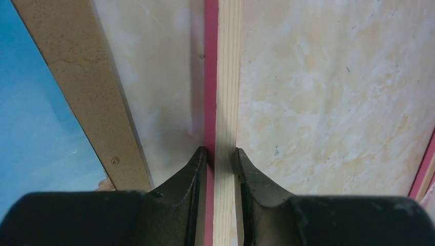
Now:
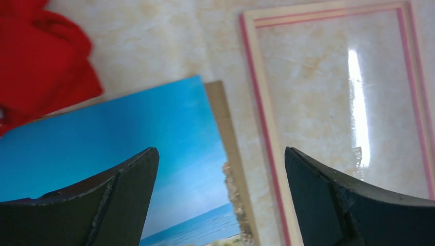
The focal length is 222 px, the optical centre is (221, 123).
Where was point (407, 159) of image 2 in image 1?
[420, 139]
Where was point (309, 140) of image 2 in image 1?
[299, 118]
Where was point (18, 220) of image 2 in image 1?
on the gripper
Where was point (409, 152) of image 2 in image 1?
[425, 130]
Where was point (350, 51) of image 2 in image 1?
out of view
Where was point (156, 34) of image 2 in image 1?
out of view
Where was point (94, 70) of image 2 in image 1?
out of view
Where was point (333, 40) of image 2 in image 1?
out of view
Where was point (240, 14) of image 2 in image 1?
out of view
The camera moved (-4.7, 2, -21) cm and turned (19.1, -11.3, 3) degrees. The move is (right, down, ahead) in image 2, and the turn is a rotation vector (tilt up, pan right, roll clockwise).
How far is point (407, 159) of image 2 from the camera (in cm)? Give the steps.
Match in image 1: (420, 139)
Lens distortion: small
Without the rotation = (420, 139) rotated by (-19.1, 11.3, -3) degrees = (546, 217)
Disparity in x = 546 - 407 = 139 px
Pixels from centre = 546 - 221 = 325 px
Depth = (focal length * move right - pixels from centre * move ahead) / disparity = (222 * (-4.7) - 325 * (-21)) / 139 = (-1043.4 - (-6825)) / 139 = 5781.6 / 139 = 41.6 cm
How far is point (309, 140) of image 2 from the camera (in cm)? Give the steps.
Match in image 1: (299, 118)
Lens distortion: small
Without the rotation = (299, 118) rotated by (-19.1, 11.3, -3) degrees = (360, 192)
Disparity in y = 192 - 140 = 52 px
Pixels from centre = 192 - 123 = 69 px
Depth = (focal length * move down - pixels from centre * move ahead) / disparity = (222 * 2 - 69 * (-21)) / 52 = (444 - (-1449)) / 52 = 1893 / 52 = 36.4 cm
